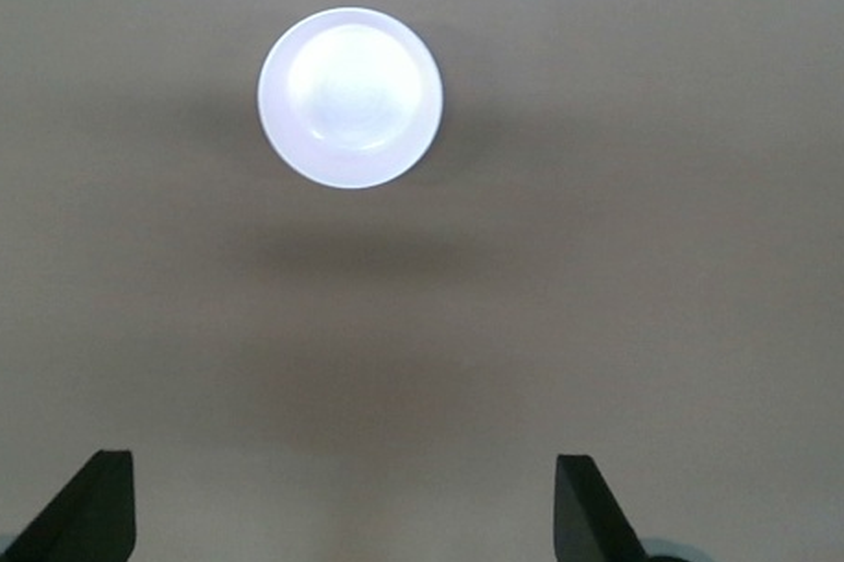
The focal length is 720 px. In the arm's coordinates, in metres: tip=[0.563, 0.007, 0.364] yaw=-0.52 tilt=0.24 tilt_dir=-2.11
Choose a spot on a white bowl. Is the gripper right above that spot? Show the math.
White bowl: at (347, 96)
Spot straight below the gripper: (379, 119)
Gap right in the image ≈ -0.022 m
Gap up in the image ≈ 0.018 m
Image right, in the arm's axes = (cos(yaw), sin(yaw)) = (cos(-0.52), sin(-0.52)) = (0.868, -0.497)
Image up, in the arm's axes = (-sin(yaw), cos(yaw)) = (0.497, 0.868)
Move = gap right × image right + gap up × image up = -0.022 × (0.868, -0.497) + 0.018 × (0.497, 0.868) = (-0.010, 0.027) m
Goal = tip + move = (0.563, 0.007) + (-0.010, 0.027) = (0.553, 0.034) m
Distance to move = √((-0.010)² + 0.027²) = 0.029 m
Lined up (within 0.02 m)? 0.029 ≥ 0.02, so no
